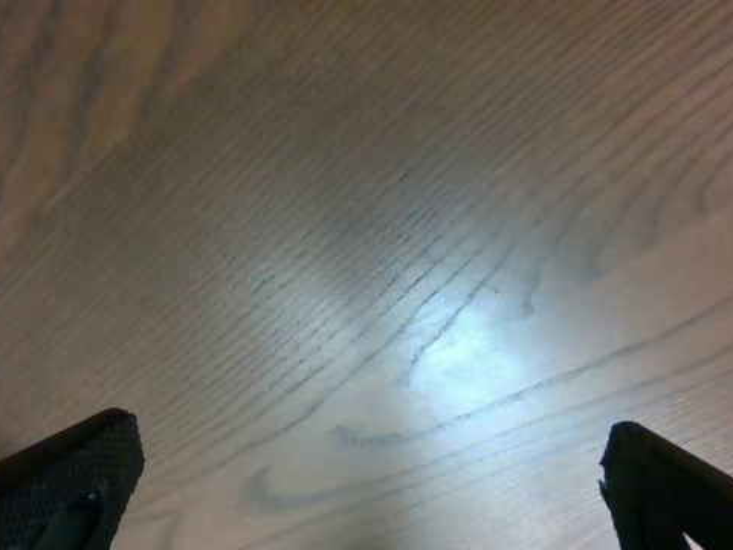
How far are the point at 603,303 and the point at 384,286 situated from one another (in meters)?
0.11

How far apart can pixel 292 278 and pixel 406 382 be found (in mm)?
84

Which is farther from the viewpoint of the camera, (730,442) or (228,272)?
(730,442)

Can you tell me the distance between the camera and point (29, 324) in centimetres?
25.1

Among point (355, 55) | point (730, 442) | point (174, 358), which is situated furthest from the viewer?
point (730, 442)

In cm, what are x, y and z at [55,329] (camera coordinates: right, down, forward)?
(-15.8, 2.8, 25.1)

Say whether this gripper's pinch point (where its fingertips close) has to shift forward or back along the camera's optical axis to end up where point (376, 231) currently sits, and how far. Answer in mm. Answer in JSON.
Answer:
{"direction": "forward", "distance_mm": 130}

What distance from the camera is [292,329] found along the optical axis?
0.25 m

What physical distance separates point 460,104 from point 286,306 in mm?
123

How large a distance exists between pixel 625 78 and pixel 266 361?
208 millimetres

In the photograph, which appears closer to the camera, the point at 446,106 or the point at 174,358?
the point at 446,106

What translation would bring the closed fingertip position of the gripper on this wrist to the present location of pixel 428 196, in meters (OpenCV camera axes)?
(0.027, -0.069, 0.123)

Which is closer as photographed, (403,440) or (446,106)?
(446,106)

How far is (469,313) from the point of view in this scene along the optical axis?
0.804 ft

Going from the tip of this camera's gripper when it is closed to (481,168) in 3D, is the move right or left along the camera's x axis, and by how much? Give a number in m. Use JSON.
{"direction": "right", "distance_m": 0.049}

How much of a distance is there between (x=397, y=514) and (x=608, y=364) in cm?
15.9

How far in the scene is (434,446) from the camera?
0.29 meters

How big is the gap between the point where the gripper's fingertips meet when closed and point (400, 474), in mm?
219

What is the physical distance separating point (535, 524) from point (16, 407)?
31.9 centimetres

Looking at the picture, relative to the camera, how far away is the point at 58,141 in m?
0.21

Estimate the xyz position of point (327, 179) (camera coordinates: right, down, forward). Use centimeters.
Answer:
(-1.7, -4.1, 21.5)

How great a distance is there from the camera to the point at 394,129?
205 mm

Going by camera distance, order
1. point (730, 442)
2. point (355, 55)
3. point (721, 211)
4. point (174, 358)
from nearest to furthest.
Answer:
point (355, 55)
point (721, 211)
point (174, 358)
point (730, 442)

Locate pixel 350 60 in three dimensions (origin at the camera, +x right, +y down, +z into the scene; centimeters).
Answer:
(-0.6, -8.4, 19.3)

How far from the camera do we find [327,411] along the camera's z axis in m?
0.28

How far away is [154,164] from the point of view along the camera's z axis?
21.2cm

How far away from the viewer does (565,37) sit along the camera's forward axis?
0.19m
